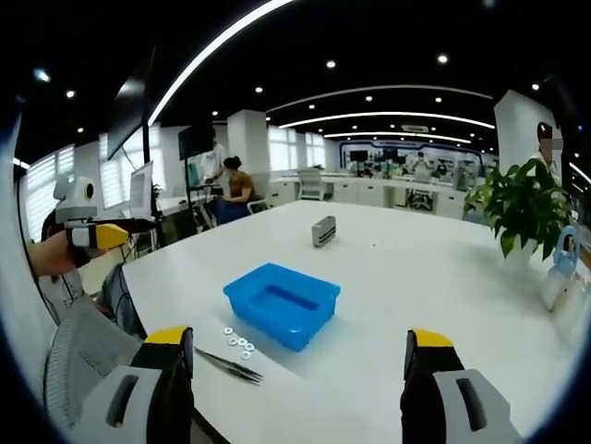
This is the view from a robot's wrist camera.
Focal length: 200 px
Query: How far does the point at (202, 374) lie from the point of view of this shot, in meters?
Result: 0.196 meters
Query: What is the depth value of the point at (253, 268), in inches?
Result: 19.1 inches
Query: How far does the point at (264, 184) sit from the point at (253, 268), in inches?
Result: 77.7 inches
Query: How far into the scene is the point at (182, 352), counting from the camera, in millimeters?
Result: 67 millimeters
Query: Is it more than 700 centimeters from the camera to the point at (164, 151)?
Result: no
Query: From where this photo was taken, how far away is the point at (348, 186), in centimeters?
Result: 270.4 centimeters
